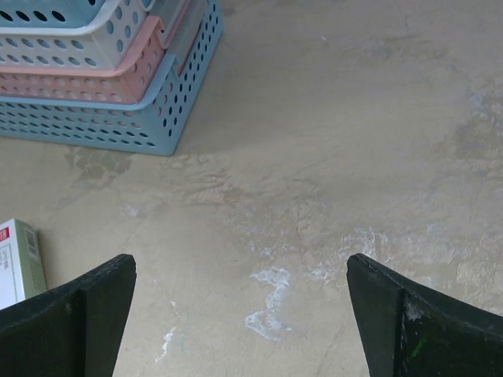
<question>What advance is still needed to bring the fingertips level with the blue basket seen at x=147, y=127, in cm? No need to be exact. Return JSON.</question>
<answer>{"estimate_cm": 19}</answer>
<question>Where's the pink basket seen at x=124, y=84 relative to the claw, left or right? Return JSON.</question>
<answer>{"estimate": "left"}</answer>
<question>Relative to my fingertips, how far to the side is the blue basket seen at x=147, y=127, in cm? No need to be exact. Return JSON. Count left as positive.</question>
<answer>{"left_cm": 8}</answer>
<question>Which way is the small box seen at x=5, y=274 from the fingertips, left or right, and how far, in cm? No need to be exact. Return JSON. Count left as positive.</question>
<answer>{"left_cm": 21}</answer>
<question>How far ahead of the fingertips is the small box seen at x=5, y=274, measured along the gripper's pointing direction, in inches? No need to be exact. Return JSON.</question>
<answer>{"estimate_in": 3}</answer>
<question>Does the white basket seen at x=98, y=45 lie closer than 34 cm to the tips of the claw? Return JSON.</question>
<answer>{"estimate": true}</answer>
